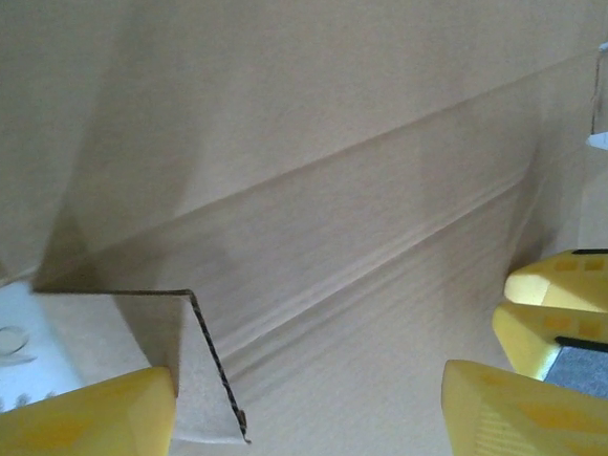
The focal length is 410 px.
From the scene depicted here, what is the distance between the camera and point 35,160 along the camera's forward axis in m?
0.09

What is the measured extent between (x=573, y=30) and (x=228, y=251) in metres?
0.20

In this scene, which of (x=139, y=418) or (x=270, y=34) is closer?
(x=139, y=418)

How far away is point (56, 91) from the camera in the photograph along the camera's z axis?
0.09 m

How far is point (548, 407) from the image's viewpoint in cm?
7.0

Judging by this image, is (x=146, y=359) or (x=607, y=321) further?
(x=607, y=321)

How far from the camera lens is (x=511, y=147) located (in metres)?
0.20

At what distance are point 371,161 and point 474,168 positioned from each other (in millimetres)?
62

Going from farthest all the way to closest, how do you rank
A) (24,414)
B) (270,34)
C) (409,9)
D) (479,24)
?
(479,24)
(409,9)
(270,34)
(24,414)

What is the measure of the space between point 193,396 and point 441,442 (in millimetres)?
185

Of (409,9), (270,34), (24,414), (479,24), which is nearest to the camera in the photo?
(24,414)

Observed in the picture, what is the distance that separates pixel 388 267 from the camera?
6.58 inches

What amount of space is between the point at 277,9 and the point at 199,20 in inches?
0.93

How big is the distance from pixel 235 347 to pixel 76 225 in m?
0.06

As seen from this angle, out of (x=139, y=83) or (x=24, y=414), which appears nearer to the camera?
(x=24, y=414)

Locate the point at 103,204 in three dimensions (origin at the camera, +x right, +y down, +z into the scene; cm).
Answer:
(-5.1, -0.6, 10.2)

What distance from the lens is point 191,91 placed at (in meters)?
0.11

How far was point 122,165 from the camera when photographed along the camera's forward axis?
0.335ft

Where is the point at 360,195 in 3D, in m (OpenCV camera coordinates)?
(0.020, -0.012, 0.149)

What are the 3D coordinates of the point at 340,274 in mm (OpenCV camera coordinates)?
(13, 17, 153)

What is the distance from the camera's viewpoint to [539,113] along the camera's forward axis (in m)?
0.20

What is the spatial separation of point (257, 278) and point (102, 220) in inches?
1.99

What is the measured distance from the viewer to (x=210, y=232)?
4.72 inches
